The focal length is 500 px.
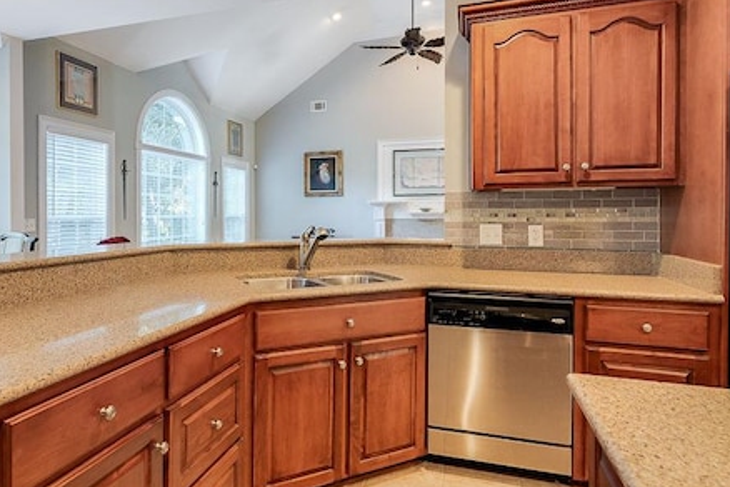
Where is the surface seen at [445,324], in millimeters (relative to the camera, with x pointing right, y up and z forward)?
(354, -362, 2314)

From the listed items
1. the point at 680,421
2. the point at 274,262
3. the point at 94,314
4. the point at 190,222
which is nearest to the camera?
the point at 680,421

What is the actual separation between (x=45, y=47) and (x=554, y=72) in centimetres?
419

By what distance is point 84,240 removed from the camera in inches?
183

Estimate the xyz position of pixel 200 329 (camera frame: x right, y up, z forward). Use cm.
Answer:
(-53, -27, 154)

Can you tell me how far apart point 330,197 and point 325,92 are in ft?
5.57

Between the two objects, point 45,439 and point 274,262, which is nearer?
point 45,439

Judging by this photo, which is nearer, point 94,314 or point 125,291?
point 94,314

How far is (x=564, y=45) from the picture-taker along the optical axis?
2.47 metres

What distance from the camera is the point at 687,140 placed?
235cm

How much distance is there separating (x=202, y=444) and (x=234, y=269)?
118 centimetres

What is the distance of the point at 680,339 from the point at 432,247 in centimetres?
125

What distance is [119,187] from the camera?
5.02 m

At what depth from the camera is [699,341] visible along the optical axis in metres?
2.10

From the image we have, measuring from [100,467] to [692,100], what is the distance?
261 centimetres

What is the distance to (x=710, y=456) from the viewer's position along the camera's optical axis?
0.75 metres

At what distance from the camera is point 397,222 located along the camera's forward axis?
761cm

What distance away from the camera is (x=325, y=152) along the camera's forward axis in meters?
7.85

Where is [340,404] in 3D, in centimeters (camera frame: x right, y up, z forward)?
(-11, -67, 212)

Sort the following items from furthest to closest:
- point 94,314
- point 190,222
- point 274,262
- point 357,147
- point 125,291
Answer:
1. point 357,147
2. point 190,222
3. point 274,262
4. point 125,291
5. point 94,314

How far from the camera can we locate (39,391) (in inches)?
35.9

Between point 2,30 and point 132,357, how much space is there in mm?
4001

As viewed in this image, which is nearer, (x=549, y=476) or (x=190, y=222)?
(x=549, y=476)
